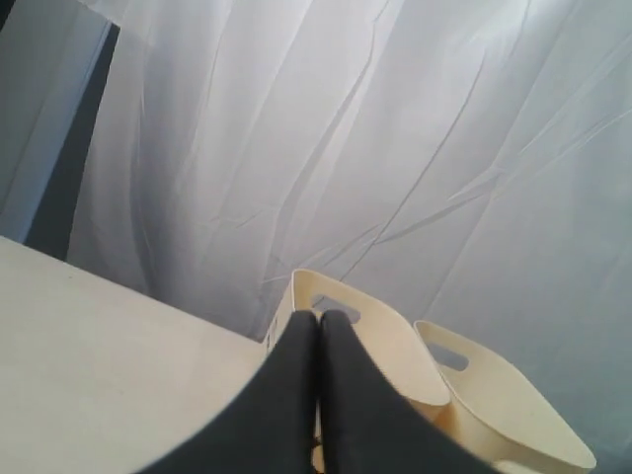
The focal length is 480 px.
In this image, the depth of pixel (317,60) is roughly 76 centimetres.
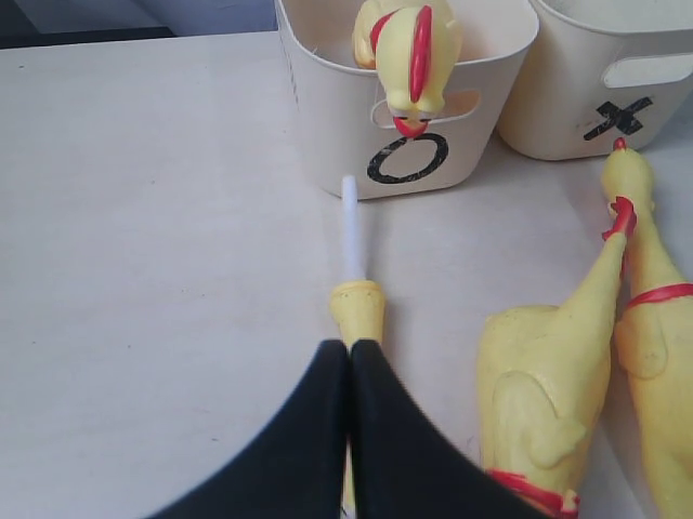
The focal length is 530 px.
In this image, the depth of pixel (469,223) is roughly 45 centimetres.
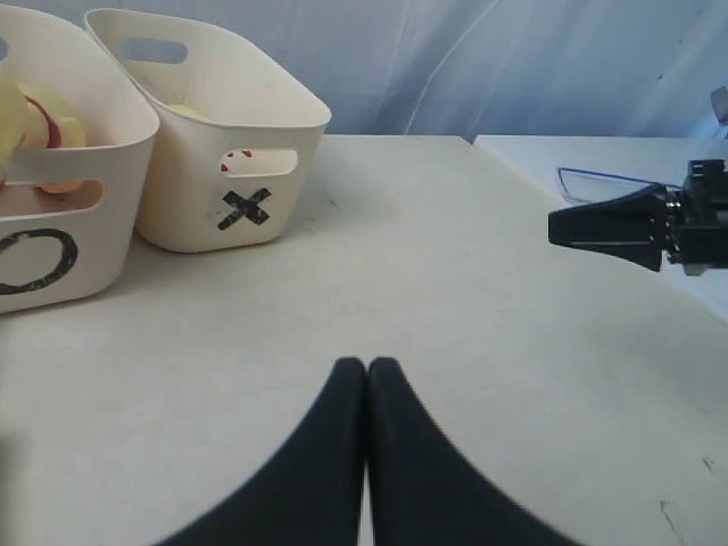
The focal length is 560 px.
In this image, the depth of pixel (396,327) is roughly 54 centimetres.
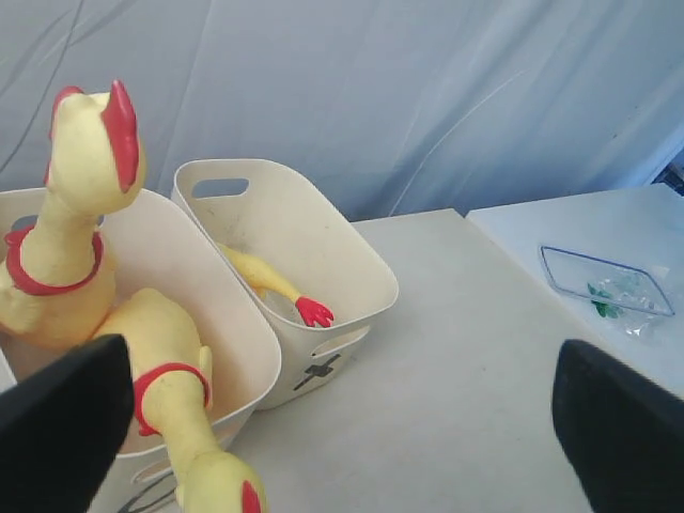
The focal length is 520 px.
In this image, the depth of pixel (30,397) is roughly 9 centimetres.
